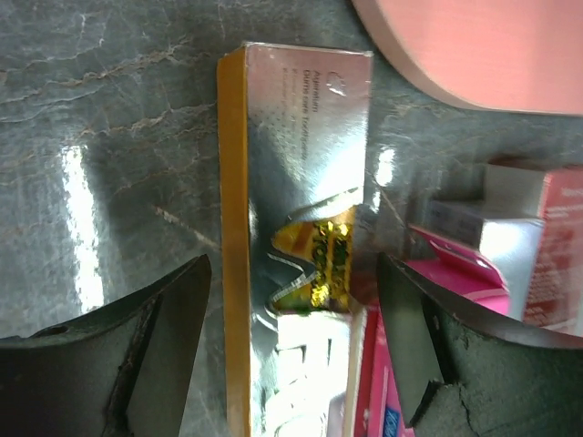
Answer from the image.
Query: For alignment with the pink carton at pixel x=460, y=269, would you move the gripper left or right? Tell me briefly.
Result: The lateral correction needed for the pink carton at pixel x=460, y=269 is to the right.
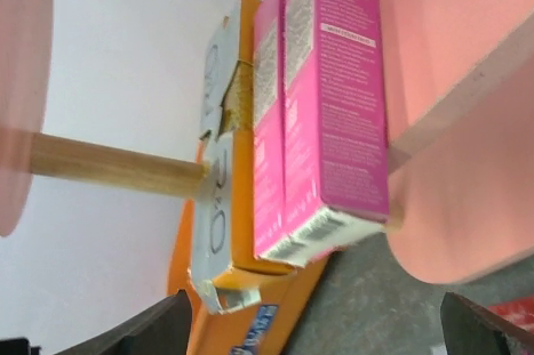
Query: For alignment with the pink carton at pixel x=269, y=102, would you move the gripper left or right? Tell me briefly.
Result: The lateral correction needed for the pink carton at pixel x=269, y=102 is to the left.
